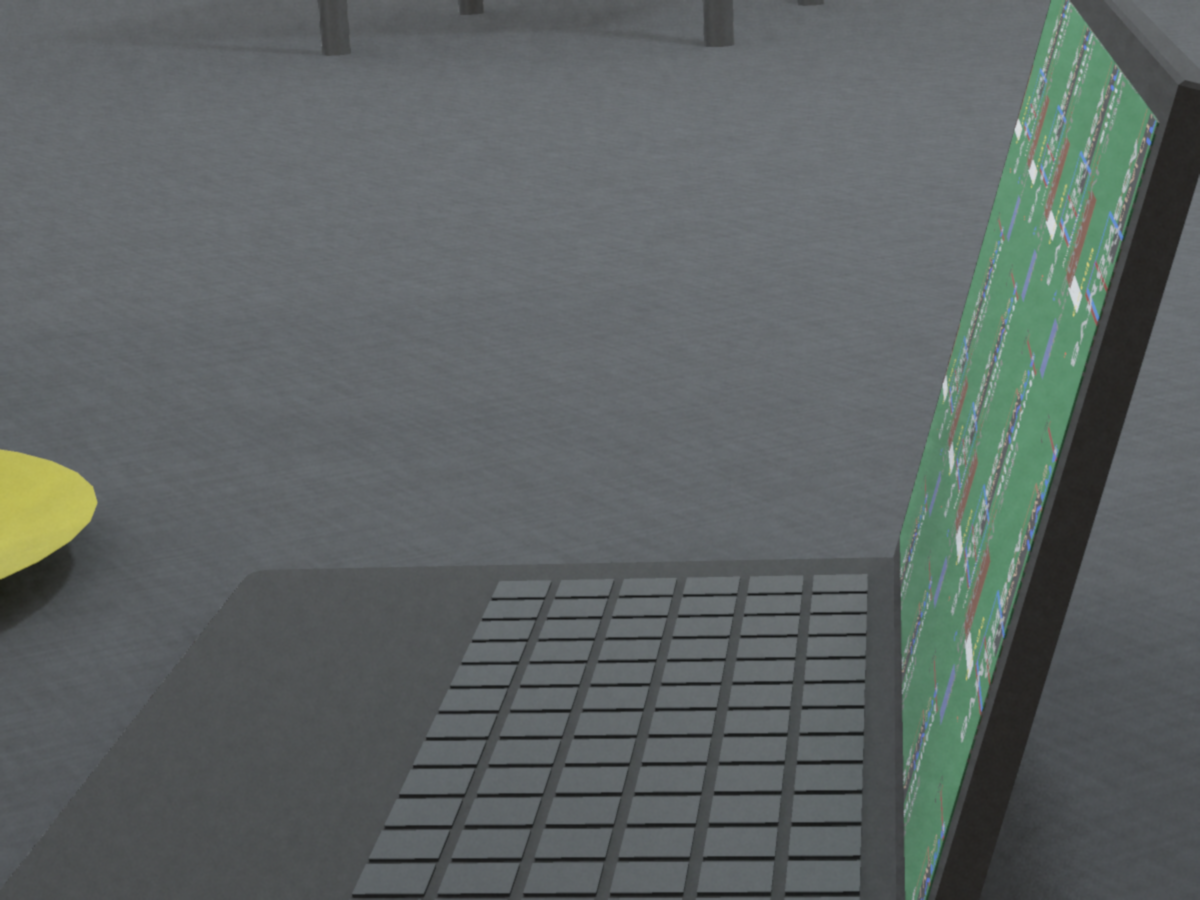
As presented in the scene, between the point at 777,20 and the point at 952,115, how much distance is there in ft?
2.532

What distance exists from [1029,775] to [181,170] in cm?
122.7

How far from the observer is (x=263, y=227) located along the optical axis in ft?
5.015

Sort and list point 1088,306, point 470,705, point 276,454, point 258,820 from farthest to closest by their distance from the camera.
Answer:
point 276,454
point 470,705
point 258,820
point 1088,306

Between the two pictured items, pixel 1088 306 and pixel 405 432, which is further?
pixel 405 432

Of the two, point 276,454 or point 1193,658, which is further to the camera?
point 276,454

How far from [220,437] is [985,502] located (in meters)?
0.518

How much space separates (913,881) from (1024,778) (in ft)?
0.416

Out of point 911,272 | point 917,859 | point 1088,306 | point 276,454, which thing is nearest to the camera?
point 1088,306

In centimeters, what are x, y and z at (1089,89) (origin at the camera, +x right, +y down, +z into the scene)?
(10.9, -8.1, 58.1)

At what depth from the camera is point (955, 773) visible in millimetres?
506

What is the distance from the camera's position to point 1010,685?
0.480 metres

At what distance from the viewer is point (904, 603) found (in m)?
0.710

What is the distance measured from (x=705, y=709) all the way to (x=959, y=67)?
1.514 m

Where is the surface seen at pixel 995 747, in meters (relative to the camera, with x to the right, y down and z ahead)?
(0.074, 0.055, 0.483)

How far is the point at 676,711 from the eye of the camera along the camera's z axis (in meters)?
0.673

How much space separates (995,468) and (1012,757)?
10.5 centimetres

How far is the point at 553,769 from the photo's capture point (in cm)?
63.9

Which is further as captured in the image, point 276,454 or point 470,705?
point 276,454

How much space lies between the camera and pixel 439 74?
7.459ft

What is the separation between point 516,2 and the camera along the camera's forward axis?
9.693 feet

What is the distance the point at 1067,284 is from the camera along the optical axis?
52.9 centimetres

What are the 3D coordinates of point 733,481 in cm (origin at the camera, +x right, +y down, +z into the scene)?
(4.8, 1.1, 93.1)
